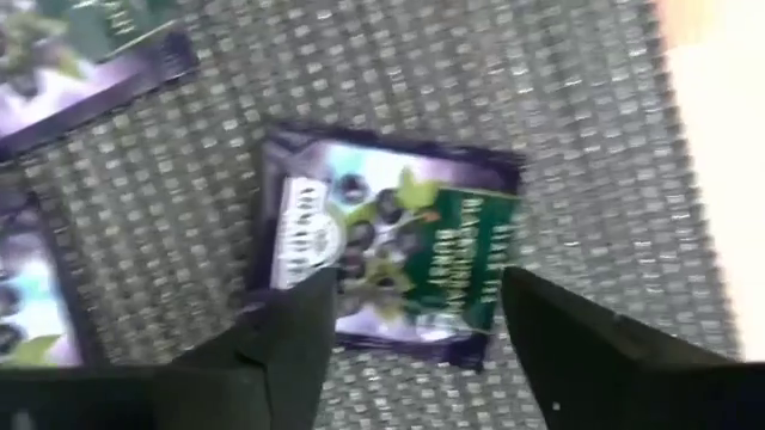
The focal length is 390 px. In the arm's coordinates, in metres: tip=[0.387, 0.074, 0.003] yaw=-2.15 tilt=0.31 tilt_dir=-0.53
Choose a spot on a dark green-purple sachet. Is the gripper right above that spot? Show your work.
Dark green-purple sachet: at (395, 244)
Going straight down, the gripper lands at: (424, 273)
Error right in the picture ≈ -0.009 m
Error up in the picture ≈ 0.010 m
Picture right, in the arm's axes = (cos(yaw), sin(yaw)) = (cos(-2.15), sin(-2.15)) = (-0.547, -0.837)
Picture up, in the arm's axes = (-sin(yaw), cos(yaw)) = (0.837, -0.547)
Move = error right × picture right + error up × picture up = -0.009 × (-0.547, -0.837) + 0.010 × (0.837, -0.547) = (0.013, 0.002) m
Target = tip + move = (0.387, 0.074) + (0.013, 0.002) = (0.400, 0.076) m
Distance to move = √(0.013² + 0.002²) = 0.013 m
Lined up (within 0.02 m)? 0.013 < 0.02, so yes
